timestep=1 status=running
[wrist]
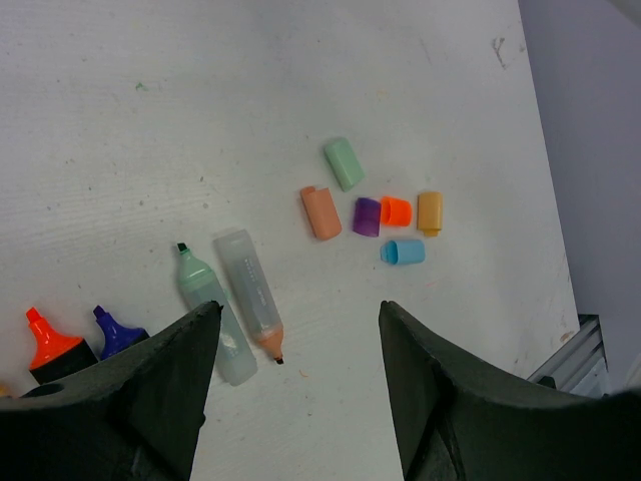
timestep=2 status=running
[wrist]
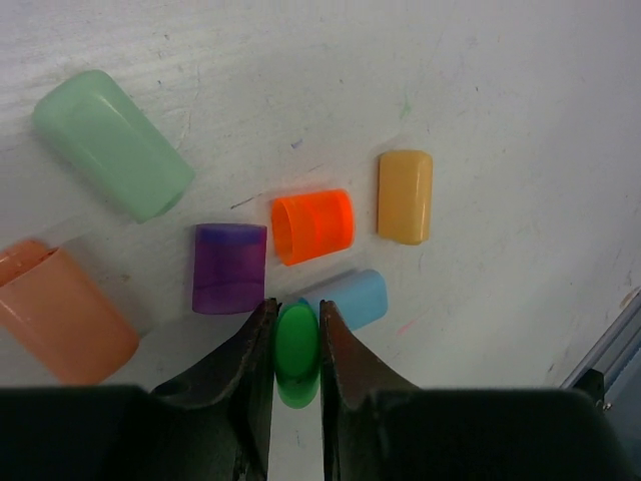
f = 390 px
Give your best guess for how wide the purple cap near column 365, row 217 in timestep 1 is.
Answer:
I'd say 2.4 cm.
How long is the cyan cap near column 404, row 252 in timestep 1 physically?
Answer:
4.6 cm end to end.
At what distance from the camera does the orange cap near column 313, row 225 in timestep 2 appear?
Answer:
Depth: 15.3 cm.
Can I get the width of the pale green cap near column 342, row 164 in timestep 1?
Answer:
Best guess: 2.4 cm.
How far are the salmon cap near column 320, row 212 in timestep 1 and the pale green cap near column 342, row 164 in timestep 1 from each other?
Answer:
Around 5.0 cm.
